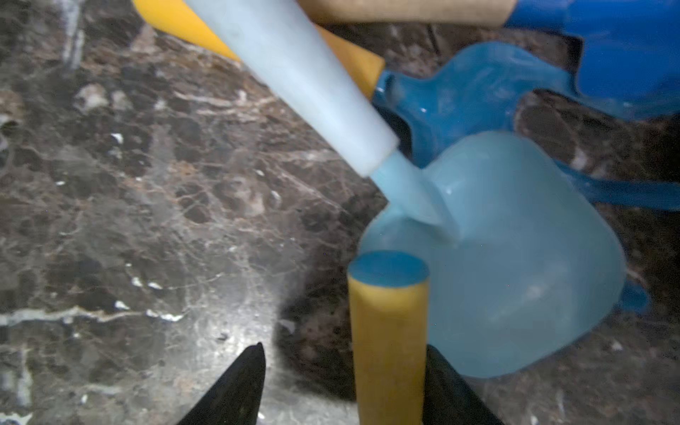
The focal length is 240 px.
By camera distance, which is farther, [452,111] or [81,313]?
[81,313]

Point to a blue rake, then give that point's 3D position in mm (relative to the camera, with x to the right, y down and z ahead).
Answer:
(460,95), at (48, -44, 92)

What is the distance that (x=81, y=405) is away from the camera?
0.374ft

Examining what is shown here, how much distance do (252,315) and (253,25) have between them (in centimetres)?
10.3

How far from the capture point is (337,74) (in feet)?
0.24

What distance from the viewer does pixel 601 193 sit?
0.316ft

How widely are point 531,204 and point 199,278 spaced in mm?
136

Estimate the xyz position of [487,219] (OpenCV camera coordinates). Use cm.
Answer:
(5.5, 0.0, 8.6)

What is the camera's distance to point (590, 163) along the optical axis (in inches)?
3.91

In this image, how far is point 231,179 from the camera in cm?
10.9

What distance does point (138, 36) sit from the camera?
11.2 cm

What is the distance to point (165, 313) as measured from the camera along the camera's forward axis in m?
0.11

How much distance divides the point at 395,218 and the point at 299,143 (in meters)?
0.05

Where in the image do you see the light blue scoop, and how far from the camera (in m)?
(515, 258), 0.087 m

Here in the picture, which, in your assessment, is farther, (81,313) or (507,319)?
(81,313)

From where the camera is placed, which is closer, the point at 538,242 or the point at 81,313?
the point at 538,242

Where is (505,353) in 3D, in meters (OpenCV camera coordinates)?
(0.068, 0.051, 0.096)

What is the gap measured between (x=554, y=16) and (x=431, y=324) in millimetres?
117

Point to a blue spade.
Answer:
[625, 47]

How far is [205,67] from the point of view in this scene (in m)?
0.11
